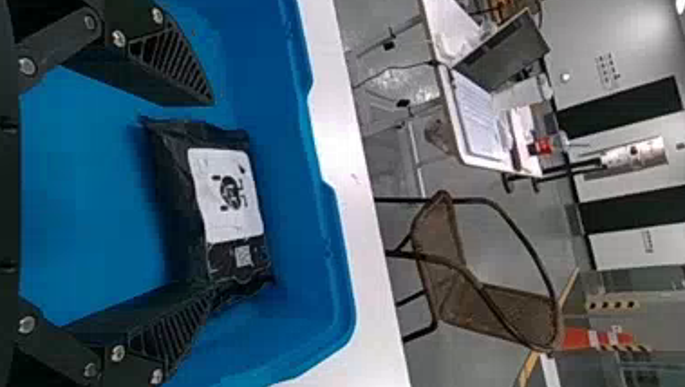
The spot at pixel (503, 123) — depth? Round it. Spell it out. one hundred forty-three centimetres
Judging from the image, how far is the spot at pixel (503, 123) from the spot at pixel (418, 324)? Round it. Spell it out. one hundred seventeen centimetres
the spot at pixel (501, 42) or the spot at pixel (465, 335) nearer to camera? the spot at pixel (501, 42)
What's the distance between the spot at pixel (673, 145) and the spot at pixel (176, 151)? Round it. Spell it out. eight hundred sixty-one centimetres
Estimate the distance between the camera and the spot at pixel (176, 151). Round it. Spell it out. twenty-six centimetres
